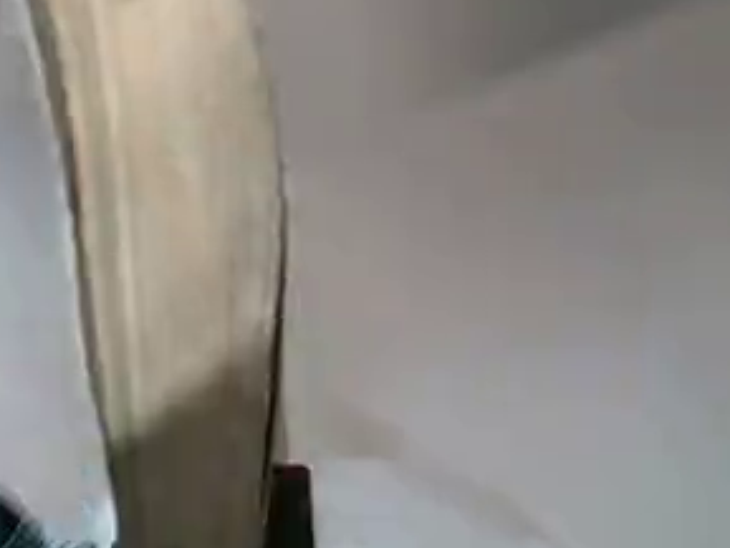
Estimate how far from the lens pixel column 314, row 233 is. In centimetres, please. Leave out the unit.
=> 68
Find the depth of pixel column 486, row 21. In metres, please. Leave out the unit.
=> 0.47
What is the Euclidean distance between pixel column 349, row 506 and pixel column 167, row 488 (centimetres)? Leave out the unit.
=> 96
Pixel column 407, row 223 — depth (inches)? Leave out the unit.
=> 25
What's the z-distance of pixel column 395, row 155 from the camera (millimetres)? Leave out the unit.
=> 577
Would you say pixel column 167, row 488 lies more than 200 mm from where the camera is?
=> No.
